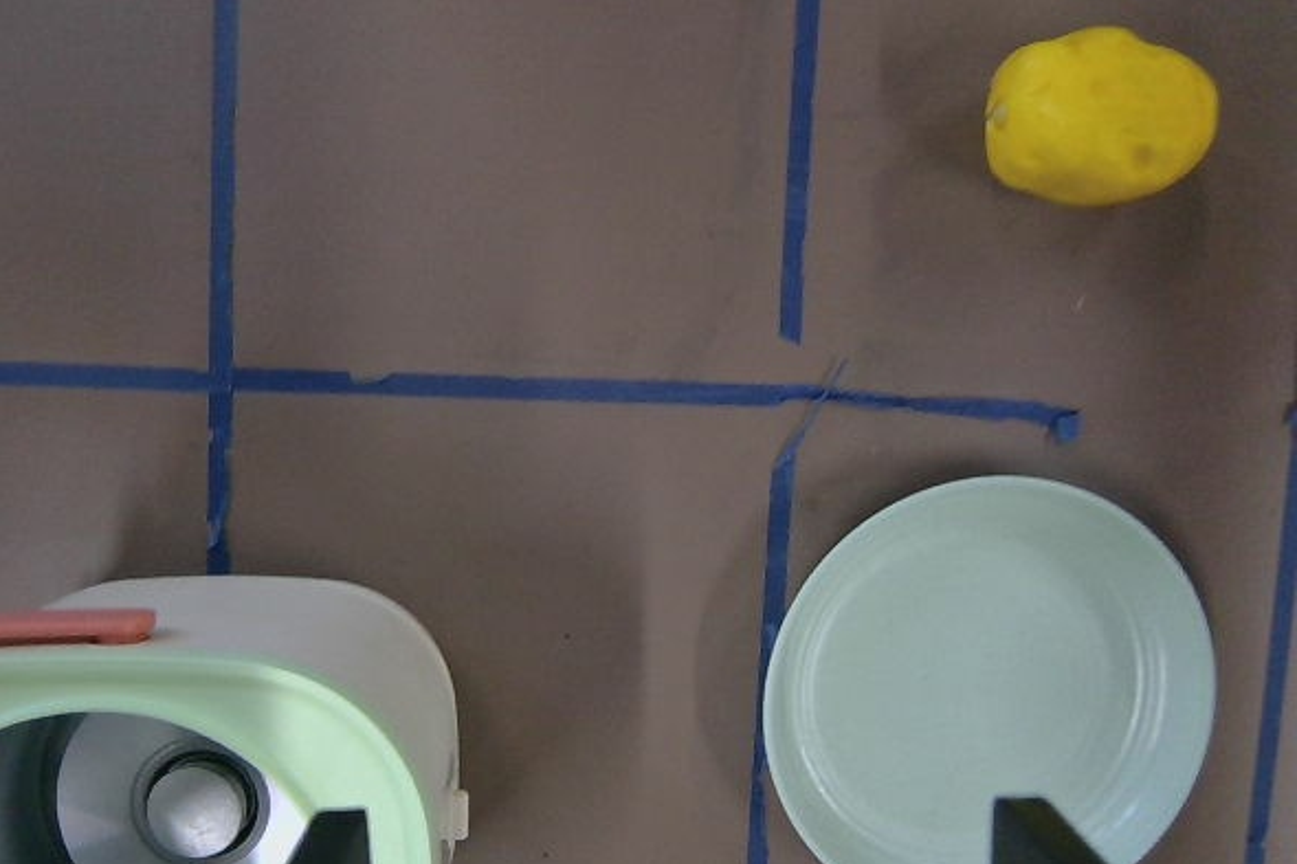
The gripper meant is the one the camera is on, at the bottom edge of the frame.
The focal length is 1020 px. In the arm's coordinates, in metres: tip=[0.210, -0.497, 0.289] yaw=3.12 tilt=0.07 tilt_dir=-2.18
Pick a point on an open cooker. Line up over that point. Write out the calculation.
Open cooker: at (154, 785)
Where the gripper would land: (602, 566)
Error right in the picture ~ -0.178 m
Error up in the picture ~ -0.076 m
Picture right, in the arm's axes = (cos(yaw), sin(yaw)) = (cos(3.12), sin(3.12)) = (-1.000, 0.022)
Picture up, in the arm's axes = (-sin(yaw), cos(yaw)) = (-0.022, -1.000)
Move = error right * picture right + error up * picture up = -0.178 * (-1.000, 0.022) + (-0.076) * (-0.022, -1.000) = (0.180, 0.072) m
Target = tip + move = (0.210, -0.497) + (0.180, 0.072) = (0.390, -0.425) m
Length of the move = sqrt(0.180**2 + 0.072**2) = 0.194 m
Lined up to begin with (within 0.02 m)? 0.194 >= 0.02, so no
